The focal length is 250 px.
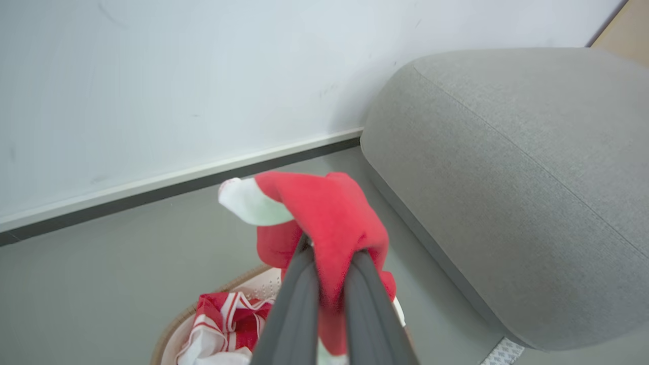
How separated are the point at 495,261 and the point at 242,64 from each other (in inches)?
21.73

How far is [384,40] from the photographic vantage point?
22.10 inches

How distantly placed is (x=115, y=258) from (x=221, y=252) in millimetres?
205

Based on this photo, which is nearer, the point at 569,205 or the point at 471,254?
the point at 569,205

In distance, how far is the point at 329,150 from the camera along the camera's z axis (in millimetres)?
755

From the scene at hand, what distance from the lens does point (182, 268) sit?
0.49 meters

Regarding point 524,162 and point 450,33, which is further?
point 450,33

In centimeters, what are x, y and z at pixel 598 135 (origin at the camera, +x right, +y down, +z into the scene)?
(40.1, -8.5, 34.0)

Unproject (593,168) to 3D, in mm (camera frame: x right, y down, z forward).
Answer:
(358, -33, 311)

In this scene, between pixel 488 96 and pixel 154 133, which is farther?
pixel 154 133

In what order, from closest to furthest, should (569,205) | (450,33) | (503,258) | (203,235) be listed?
(569,205) → (503,258) → (203,235) → (450,33)

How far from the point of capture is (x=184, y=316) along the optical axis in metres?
0.31

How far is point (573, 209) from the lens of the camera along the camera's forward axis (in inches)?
12.00

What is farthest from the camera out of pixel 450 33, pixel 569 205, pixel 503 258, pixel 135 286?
pixel 450 33

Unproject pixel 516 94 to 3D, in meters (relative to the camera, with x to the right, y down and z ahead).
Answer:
(0.315, -0.163, 0.394)

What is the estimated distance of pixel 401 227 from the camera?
2.084 feet

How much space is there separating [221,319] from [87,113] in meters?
0.39

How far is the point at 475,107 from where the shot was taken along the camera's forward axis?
0.39m

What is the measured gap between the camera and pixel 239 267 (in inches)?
20.11

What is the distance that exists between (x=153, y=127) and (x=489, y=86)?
0.60 m

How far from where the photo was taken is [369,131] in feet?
1.90

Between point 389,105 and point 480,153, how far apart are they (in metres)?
0.21

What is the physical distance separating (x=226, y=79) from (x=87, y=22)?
0.20 metres
